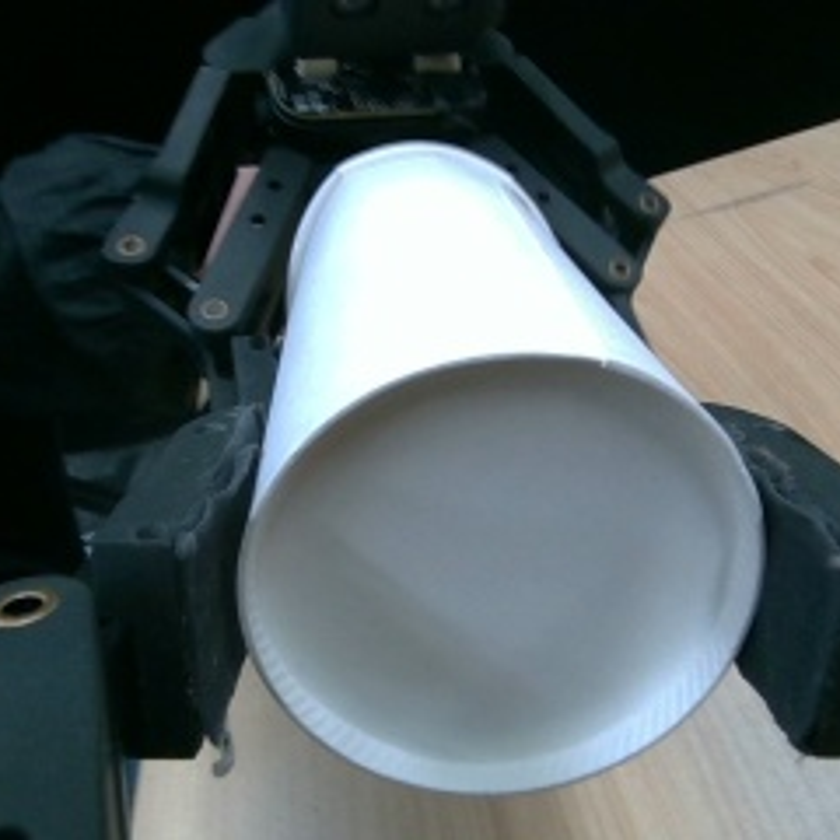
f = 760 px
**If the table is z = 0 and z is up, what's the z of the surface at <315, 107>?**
Relative to the table, the height of the surface at <315, 107> is 17.9 cm.

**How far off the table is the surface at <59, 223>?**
Relative to the table, the height of the surface at <59, 223> is 14.5 cm.

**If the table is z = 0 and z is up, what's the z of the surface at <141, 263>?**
Measured up from the table, the surface at <141, 263> is at 16.7 cm.

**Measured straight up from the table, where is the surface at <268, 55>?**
The surface at <268, 55> is 19.2 cm above the table.

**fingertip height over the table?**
The fingertips are 15.0 cm off the table.

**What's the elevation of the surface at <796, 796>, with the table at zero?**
Measured up from the table, the surface at <796, 796> is at 0.0 cm.

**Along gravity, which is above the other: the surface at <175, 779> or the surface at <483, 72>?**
Of the surface at <175, 779> and the surface at <483, 72>, the surface at <483, 72> is higher.

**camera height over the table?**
The lens's height over the table is 22.2 cm.

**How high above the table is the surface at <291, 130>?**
Relative to the table, the height of the surface at <291, 130> is 17.6 cm.

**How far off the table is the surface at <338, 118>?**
Relative to the table, the height of the surface at <338, 118> is 17.6 cm.

